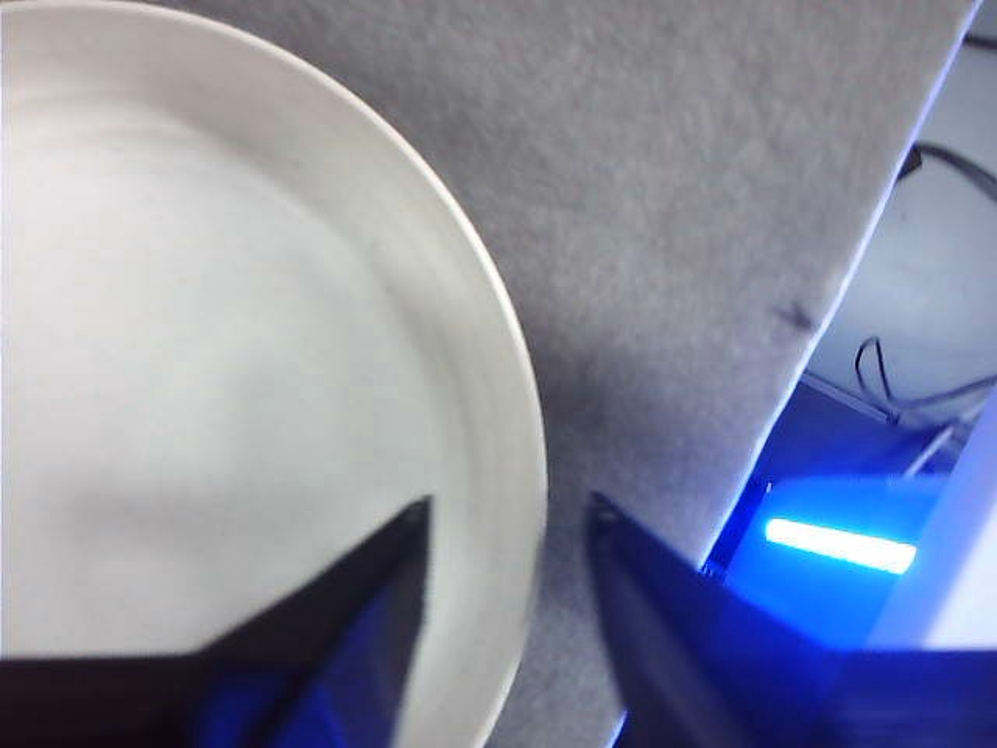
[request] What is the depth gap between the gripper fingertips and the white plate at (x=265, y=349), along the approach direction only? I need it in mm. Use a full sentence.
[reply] Counting only the direction the gripper points, the white plate at (x=265, y=349) is ahead of the jaw tips by 46 millimeters.
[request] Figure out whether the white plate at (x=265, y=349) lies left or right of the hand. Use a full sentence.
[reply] Aligning the TCP with the white plate at (x=265, y=349) requires a shift to the left.
